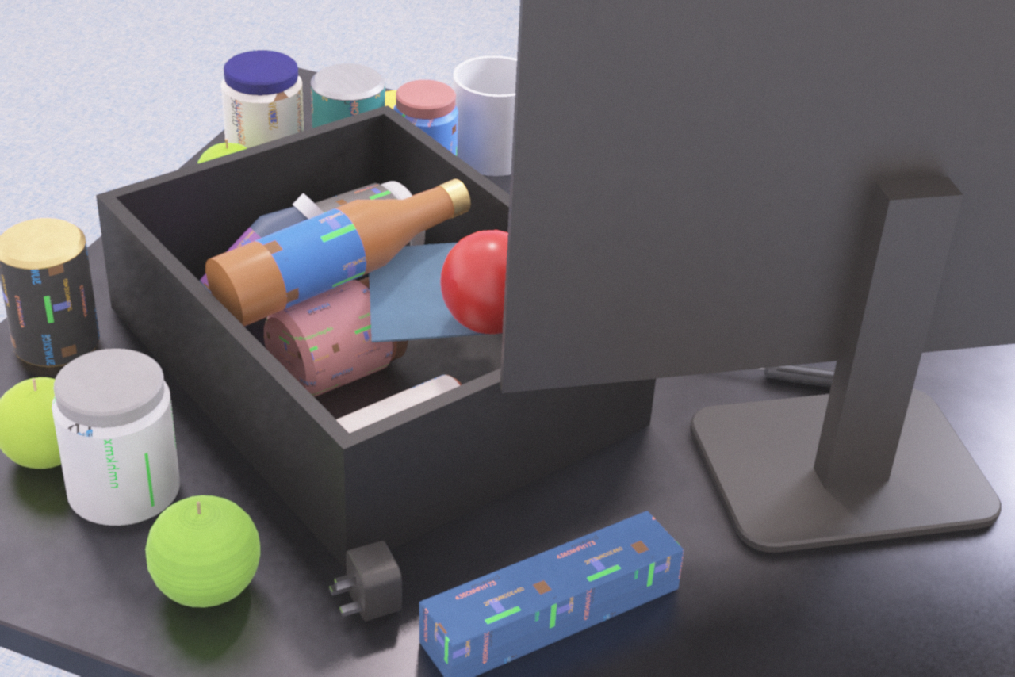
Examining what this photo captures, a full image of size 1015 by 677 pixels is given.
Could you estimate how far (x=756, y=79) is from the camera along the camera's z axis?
101.2 centimetres

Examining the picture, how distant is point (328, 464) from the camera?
3.620ft

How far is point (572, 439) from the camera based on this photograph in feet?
4.05

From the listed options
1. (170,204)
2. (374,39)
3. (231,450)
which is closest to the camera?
(231,450)

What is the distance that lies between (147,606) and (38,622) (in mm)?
76

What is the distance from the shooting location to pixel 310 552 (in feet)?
3.80

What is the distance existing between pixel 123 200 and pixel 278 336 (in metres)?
0.19

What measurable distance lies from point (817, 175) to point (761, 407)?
0.952 ft

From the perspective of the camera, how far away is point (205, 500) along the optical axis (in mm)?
1093

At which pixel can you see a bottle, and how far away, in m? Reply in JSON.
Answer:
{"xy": [325, 250], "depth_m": 1.237}

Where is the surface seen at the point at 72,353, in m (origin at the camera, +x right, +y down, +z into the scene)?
(-0.373, 0.013, 1.315)

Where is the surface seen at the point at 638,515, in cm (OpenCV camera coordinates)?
(9.8, 13.2, 114.4)

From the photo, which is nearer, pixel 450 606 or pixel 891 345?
pixel 450 606

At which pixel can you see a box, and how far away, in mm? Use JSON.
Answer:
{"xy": [549, 596], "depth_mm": 1075}

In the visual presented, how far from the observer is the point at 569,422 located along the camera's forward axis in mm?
1221

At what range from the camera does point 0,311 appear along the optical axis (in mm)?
2845

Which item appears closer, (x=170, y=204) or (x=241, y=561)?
(x=241, y=561)

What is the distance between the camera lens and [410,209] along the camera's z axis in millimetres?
1290

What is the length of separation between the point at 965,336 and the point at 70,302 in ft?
2.39
